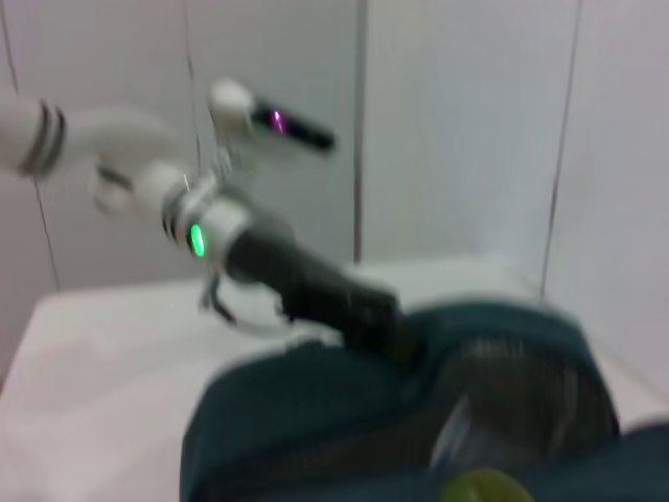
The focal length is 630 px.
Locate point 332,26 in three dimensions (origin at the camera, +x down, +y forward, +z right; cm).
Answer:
(-51.4, 143.8, -2.0)

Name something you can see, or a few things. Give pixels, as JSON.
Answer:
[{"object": "bag", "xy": [315, 417]}]

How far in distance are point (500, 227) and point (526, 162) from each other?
0.117m

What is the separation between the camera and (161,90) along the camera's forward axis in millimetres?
1453

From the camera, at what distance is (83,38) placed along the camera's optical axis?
1.381 meters

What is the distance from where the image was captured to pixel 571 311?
0.725m

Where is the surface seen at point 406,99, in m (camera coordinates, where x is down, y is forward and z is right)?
(-0.294, 1.208, 0.122)

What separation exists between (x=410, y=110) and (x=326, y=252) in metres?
0.599

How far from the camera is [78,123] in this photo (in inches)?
18.24

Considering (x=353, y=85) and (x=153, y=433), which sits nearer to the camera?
(x=153, y=433)

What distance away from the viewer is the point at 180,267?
1.656 metres

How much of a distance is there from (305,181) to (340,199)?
10.4 centimetres

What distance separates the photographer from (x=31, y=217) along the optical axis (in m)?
1.550

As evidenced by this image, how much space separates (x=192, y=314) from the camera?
708mm

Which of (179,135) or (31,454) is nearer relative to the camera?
(31,454)

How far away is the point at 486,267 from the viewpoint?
0.826 meters

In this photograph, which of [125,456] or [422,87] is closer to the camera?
[125,456]

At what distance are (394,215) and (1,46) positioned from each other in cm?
92.2
